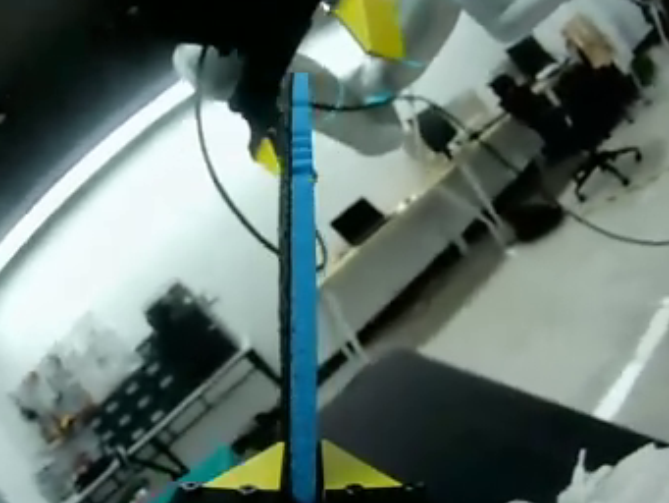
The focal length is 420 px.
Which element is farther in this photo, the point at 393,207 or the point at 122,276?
the point at 393,207

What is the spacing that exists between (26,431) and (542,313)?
158.05 inches

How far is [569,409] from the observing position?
1.358ft

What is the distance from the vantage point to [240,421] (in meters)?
3.044

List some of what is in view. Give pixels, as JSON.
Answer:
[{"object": "insole", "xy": [299, 256]}]

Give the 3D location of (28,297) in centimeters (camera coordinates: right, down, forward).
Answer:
(-253.2, 33.0, 274.7)

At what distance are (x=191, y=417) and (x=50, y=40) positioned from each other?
9.992 feet

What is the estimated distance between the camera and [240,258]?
10.211ft

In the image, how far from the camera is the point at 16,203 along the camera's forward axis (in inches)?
98.47

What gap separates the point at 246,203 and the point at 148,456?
2227mm

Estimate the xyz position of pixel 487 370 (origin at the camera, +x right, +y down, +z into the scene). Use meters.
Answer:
(0.765, 0.572, 1.896)

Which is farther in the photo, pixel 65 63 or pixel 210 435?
pixel 210 435

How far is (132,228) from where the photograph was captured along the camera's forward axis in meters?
2.968

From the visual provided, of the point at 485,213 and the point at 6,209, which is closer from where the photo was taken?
the point at 6,209

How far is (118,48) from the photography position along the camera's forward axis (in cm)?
267.7

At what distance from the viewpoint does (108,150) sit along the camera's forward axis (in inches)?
103.78

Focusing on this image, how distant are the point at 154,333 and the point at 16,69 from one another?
2.148 metres

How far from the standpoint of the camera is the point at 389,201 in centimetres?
339.9
